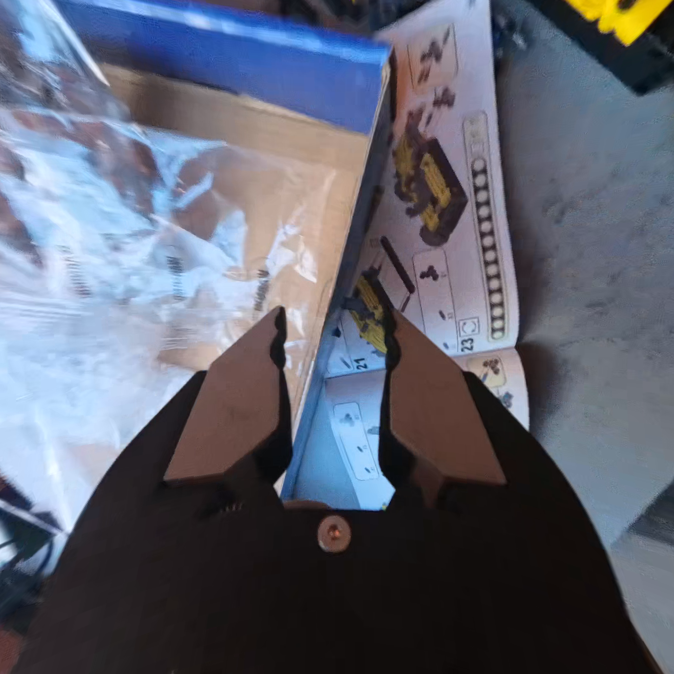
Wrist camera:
<question>Which is the more distant of the spot at (3, 602) and the open instruction booklet at (448, 204)?</question>
<answer>The spot at (3, 602).</answer>
<question>Quick one: depth of the spot at (106, 99)?</question>
<answer>13.4 cm.</answer>
<question>Would you say the spot at (461, 356) is behind the spot at (211, 377), depth-wise, from the camera's view?</question>
<answer>Yes.</answer>
<question>How much farther from the camera is the spot at (457, 279) than the spot at (229, 32)?</question>
<answer>6.1 cm.</answer>
<question>camera to the spot at (40, 252) distance pls</question>
<answer>15.3 cm.</answer>
<question>In three-dimensional space, how far apart are the spot at (3, 602) and the open instruction booklet at (448, 204)?</question>
<answer>48.6 cm.</answer>
